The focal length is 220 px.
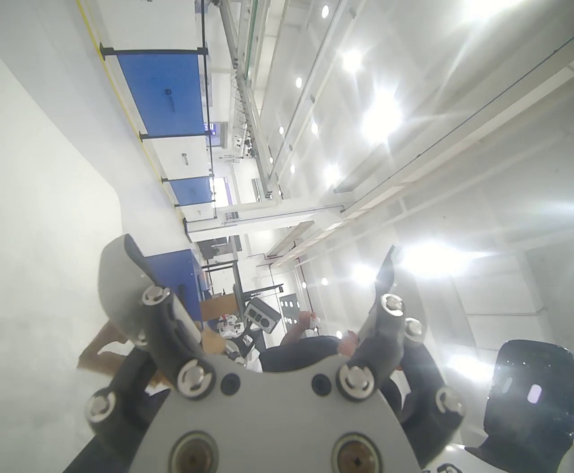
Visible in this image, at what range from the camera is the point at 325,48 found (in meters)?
4.073

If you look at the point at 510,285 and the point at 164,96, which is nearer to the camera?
the point at 164,96

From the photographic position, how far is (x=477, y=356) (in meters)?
3.940

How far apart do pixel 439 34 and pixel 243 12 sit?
411.8cm

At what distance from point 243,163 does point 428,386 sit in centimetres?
771.2

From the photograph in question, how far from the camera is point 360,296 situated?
650.6cm

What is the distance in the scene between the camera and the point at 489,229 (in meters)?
3.569

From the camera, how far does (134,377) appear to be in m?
0.072

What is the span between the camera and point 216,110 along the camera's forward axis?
635.5 cm

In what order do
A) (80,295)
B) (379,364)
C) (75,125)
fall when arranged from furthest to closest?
(75,125)
(80,295)
(379,364)

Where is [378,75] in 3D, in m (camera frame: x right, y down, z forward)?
(1.993, -3.219, 4.135)

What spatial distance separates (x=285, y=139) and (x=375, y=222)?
3.523 meters

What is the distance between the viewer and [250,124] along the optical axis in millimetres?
6463

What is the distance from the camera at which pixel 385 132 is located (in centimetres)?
467.6

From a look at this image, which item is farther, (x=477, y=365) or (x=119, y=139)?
(x=477, y=365)

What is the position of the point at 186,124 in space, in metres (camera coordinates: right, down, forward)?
(-1.539, -1.876, 3.521)

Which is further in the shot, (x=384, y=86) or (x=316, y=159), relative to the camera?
(x=316, y=159)

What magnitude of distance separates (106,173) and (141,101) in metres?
1.517

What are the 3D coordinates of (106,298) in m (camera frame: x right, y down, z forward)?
(-0.065, 0.023, 0.078)

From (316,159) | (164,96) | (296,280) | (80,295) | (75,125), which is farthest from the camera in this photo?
(296,280)

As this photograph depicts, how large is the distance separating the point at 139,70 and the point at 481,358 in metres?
7.389

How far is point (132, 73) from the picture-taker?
8.439 ft

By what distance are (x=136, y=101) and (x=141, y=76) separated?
1.359 ft
